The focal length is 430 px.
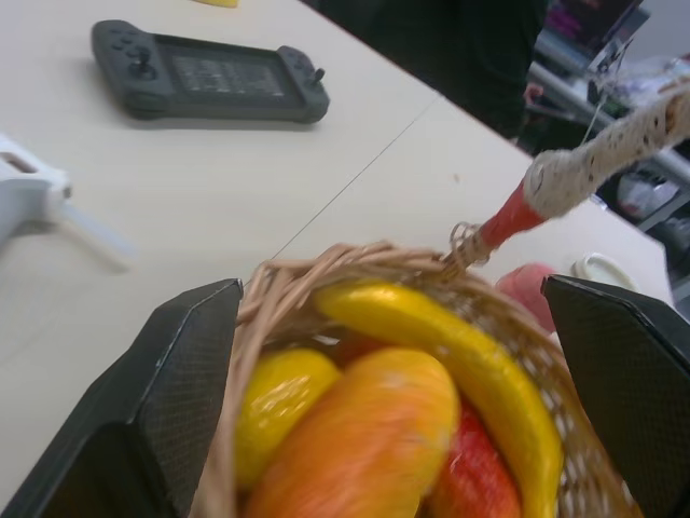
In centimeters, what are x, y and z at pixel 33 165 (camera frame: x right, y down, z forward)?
(-18.0, -5.5, 24.3)

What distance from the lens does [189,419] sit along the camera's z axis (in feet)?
0.222

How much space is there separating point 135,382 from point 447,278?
17.5 cm

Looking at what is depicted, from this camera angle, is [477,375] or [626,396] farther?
[477,375]

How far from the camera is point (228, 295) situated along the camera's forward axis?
0.091 metres

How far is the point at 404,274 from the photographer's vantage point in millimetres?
215

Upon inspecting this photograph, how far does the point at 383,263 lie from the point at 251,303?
0.073 m

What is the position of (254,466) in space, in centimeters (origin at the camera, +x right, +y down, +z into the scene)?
(-3.5, 8.0, 16.4)

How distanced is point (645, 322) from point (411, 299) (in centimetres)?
14.1

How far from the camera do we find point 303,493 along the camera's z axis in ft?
0.436

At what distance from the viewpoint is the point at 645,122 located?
12.6 centimetres

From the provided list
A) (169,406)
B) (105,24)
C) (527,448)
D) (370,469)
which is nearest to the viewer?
(169,406)

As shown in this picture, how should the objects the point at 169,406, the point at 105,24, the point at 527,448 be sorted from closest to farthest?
the point at 169,406 → the point at 527,448 → the point at 105,24

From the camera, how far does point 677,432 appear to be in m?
0.060

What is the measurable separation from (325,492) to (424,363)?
0.068 m

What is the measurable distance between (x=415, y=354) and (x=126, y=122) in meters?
0.286

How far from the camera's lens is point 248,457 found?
164 millimetres

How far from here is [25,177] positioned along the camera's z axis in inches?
9.36

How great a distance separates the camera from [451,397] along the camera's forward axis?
174 mm

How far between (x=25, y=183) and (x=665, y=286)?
0.676 m

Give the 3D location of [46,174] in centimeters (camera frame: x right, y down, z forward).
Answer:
(-17.6, -5.1, 24.8)

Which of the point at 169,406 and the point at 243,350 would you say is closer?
the point at 169,406

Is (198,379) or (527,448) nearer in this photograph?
(198,379)
